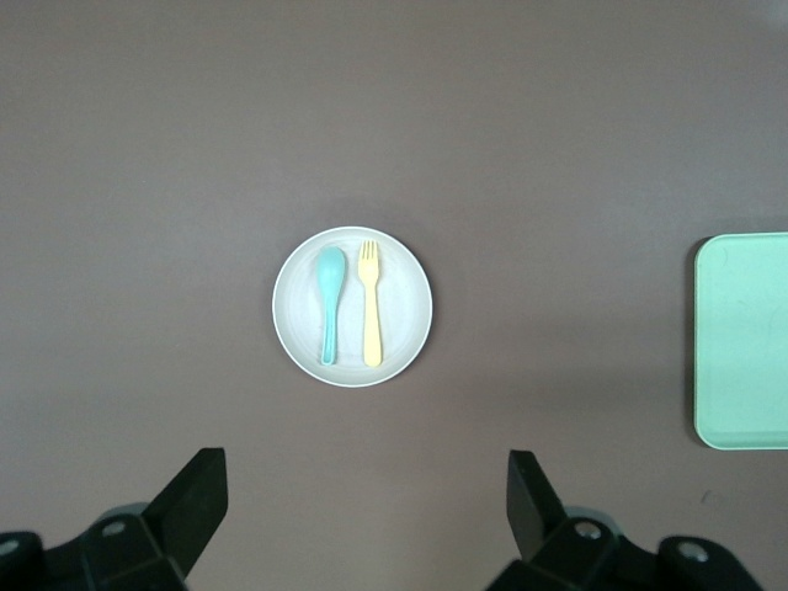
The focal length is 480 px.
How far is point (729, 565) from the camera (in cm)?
9.2
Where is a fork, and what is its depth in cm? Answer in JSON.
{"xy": [367, 257], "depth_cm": 59.8}
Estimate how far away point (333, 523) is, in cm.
63.1
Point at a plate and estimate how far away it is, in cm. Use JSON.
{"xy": [403, 286], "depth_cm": 60.7}
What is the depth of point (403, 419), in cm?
62.0
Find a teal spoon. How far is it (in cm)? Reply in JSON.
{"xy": [333, 259], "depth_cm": 59.5}
